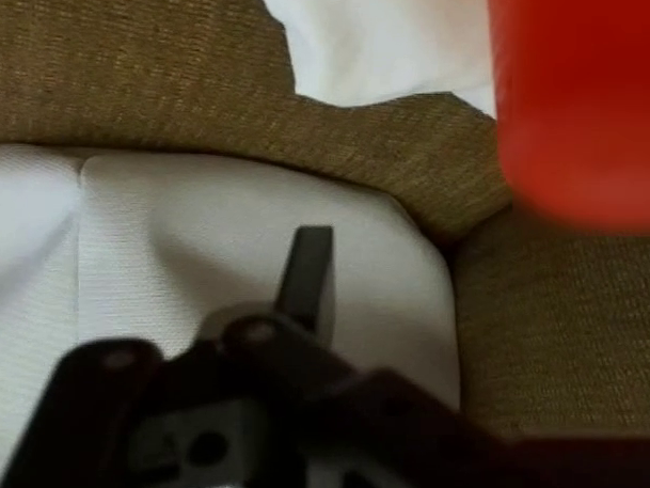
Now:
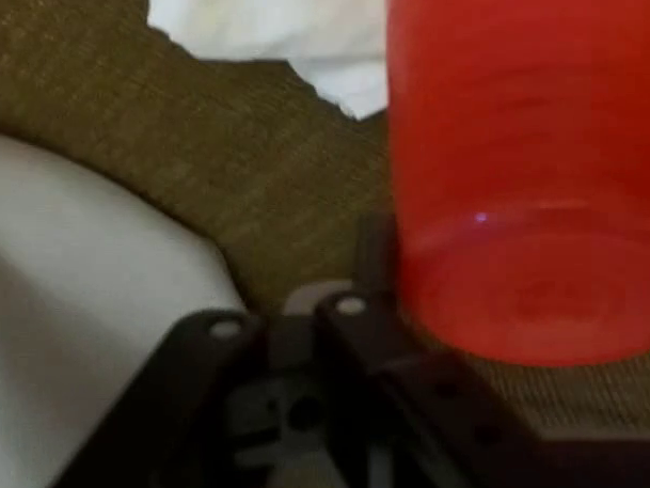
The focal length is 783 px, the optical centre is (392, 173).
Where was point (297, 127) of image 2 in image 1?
[445, 105]
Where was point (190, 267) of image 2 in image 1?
[370, 222]
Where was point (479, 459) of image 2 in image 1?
on the gripper
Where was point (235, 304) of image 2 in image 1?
[415, 240]
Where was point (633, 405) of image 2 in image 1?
out of view
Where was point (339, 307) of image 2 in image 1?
on the gripper
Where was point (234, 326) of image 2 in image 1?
on the gripper
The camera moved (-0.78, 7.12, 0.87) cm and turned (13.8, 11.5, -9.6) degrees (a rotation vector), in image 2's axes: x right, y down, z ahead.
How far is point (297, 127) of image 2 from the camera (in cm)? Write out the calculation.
Match in image 1: (445, 105)
Lens distortion: small
With the camera's turn undone = (445, 105) rotated by (-13.8, -11.5, 9.6) degrees = (282, 291)
Disparity in y = 291 − 127 = 164 px
Pixels from centre = 291 − 173 = 118 px
Depth = (focal length × move down − pixels from centre × move ahead) / disparity = (783 × 7.12 − 118 × 0.87) / 164 = (5574.96 − 102.66) / 164 = 5472.3 / 164 = 33.4 cm
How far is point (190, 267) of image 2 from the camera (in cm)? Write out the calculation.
Match in image 1: (370, 222)
Lens distortion: small
With the camera's turn undone = (370, 222) rotated by (-13.8, -11.5, 9.6) degrees = (180, 403)
Disparity in y = 403 − 267 = 136 px
Pixels from centre = 403 − 173 = 230 px
Depth = (focal length × move down − pixels from centre × move ahead) / disparity = (783 × 7.12 − 230 × 0.87) / 136 = (5574.96 − 200.1) / 136 = 5374.86 / 136 = 39.5 cm
